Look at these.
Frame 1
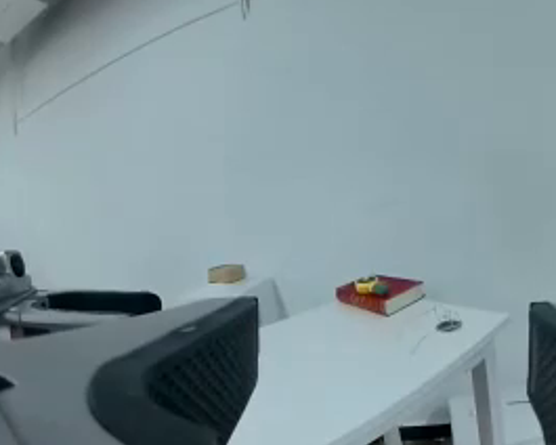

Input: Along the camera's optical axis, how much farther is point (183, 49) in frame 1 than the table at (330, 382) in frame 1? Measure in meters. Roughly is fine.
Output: 1.0 m farther.
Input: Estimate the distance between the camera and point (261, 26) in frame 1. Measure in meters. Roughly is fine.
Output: Around 1.4 m.
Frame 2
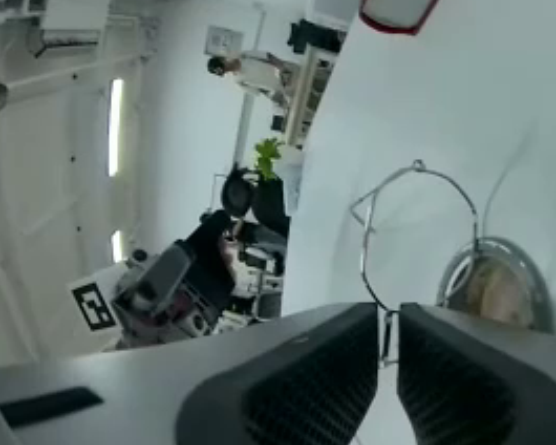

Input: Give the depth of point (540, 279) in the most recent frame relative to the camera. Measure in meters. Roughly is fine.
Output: The camera is 0.1 m from point (540, 279) in the most recent frame.
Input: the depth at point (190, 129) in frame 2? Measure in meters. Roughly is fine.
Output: Estimated at 5.0 m.
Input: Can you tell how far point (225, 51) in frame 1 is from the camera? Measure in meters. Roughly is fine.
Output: The depth is 1.5 m.
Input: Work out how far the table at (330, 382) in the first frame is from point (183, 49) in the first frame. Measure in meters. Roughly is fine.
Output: Around 1.7 m.
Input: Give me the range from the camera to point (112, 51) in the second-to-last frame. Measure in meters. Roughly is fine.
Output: Maybe 1.9 m.
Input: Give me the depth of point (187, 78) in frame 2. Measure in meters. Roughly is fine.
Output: 4.7 m, roughly.
